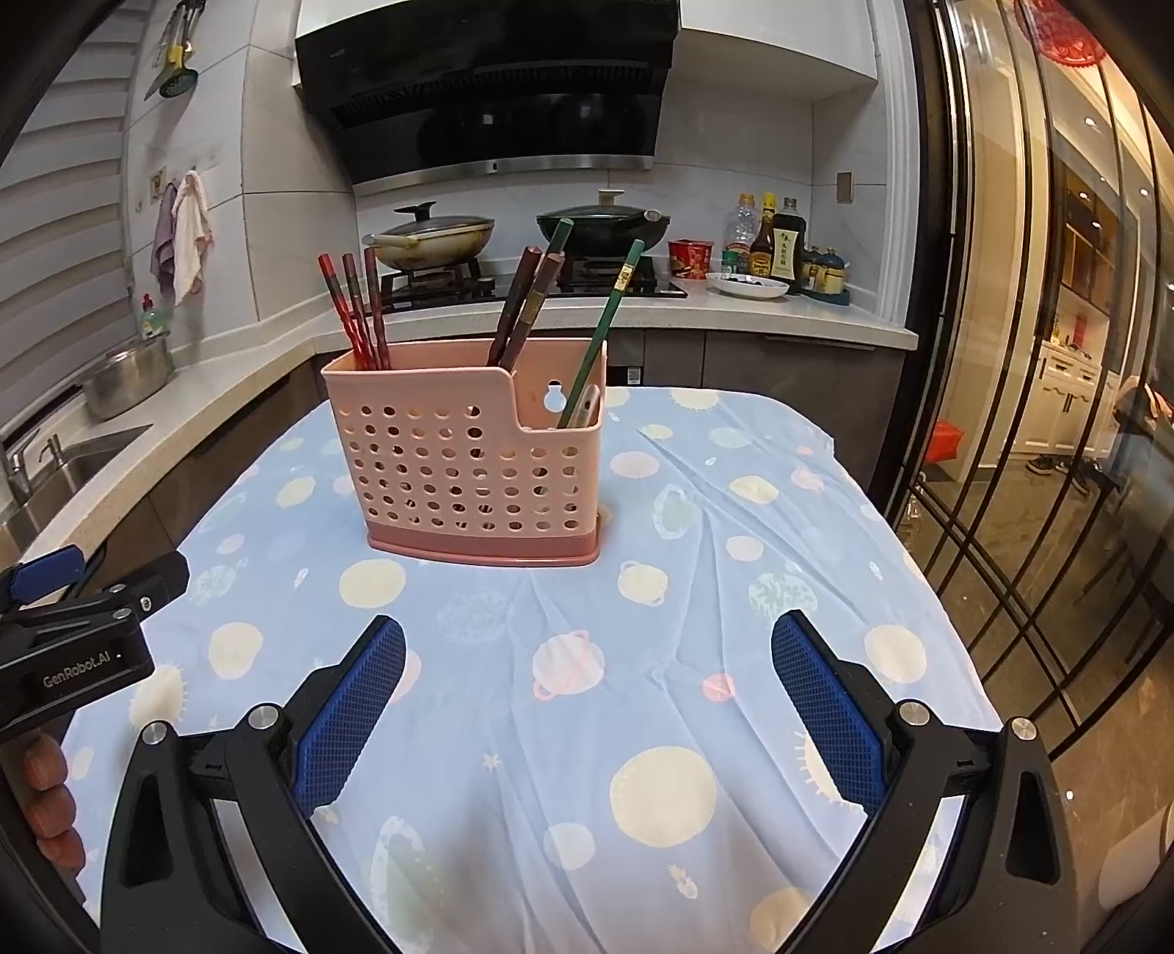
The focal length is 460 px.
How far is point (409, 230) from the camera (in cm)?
87.1
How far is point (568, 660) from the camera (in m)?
0.252
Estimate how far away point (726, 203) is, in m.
1.146
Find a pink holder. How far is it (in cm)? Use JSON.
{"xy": [462, 468], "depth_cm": 28.0}
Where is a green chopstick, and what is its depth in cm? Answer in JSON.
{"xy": [637, 246], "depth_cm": 26.8}
